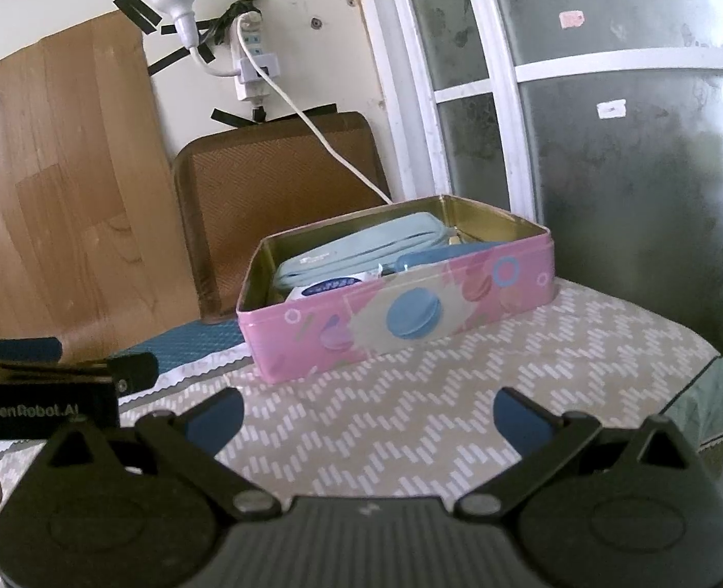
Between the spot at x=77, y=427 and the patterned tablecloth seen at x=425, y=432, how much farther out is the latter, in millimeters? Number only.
150
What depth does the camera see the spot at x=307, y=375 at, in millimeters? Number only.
305
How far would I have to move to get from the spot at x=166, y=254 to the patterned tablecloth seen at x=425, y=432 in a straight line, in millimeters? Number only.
489
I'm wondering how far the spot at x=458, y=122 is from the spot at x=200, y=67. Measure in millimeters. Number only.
440
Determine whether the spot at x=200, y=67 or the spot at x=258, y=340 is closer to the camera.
spot at x=258, y=340
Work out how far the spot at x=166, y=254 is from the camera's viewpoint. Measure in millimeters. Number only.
534
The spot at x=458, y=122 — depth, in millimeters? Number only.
588
